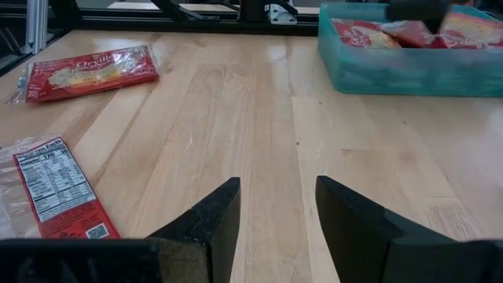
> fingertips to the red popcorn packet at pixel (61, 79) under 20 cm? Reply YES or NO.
NO.
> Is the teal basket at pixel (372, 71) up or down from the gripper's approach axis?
up
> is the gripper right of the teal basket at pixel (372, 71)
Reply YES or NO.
NO.
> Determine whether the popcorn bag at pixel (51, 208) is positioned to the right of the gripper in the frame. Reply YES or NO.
NO.
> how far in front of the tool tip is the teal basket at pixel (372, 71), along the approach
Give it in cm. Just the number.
21.9
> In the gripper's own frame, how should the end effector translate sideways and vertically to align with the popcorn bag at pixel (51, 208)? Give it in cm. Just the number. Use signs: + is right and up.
(-16.7, -6.1)
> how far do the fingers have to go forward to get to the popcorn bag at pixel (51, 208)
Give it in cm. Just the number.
6.9
